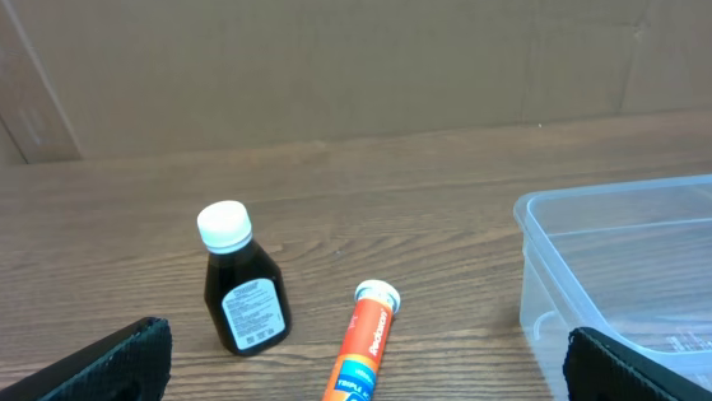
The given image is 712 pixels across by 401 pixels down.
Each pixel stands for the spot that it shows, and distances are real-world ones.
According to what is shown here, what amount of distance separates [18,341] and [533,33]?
2.078 ft

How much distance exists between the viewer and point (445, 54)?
54.9cm

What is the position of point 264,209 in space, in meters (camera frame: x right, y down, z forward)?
(-0.103, 0.010, 0.468)

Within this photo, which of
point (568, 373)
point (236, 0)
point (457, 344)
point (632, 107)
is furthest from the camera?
point (632, 107)

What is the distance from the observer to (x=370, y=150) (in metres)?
0.570

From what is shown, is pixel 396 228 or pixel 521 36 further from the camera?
pixel 521 36

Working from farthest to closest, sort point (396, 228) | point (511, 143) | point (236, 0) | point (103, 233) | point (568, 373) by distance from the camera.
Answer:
point (511, 143), point (236, 0), point (103, 233), point (396, 228), point (568, 373)

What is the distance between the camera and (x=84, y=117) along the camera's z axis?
0.600 meters

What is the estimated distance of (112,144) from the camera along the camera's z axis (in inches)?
24.50

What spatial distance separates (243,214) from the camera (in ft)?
0.857

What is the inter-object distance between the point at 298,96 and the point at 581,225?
420mm

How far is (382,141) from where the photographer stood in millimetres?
591

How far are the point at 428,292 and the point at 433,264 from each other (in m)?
0.035

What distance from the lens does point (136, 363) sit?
8.4cm

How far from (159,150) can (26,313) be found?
31.8 centimetres

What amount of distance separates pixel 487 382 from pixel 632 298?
0.459 feet

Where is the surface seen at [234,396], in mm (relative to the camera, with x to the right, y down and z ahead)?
(-79, 128, 271)

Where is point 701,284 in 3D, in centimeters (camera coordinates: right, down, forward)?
(26.4, 6.4, 30.7)

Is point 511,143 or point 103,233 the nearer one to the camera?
point 103,233

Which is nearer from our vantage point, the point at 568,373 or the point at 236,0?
the point at 568,373

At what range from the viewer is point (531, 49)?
545 mm

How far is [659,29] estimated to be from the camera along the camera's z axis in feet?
1.741

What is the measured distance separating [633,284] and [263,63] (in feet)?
1.598
